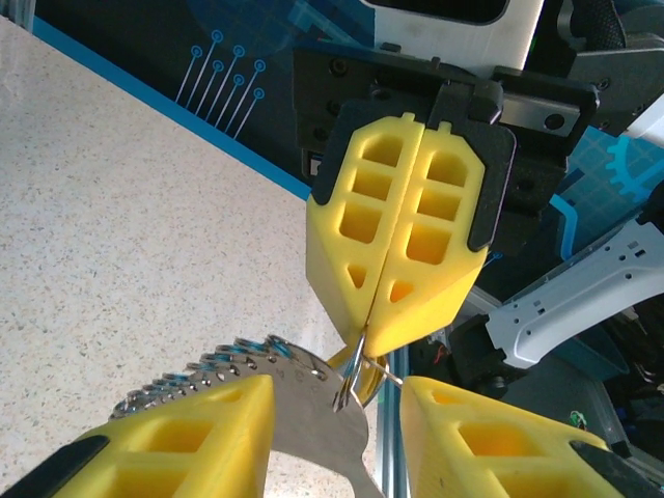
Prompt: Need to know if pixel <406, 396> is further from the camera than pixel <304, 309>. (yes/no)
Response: no

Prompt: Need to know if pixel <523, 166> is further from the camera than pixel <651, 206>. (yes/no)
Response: no

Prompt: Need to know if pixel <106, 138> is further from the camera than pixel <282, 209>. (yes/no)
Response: no

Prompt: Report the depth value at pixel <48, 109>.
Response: 0.501 metres

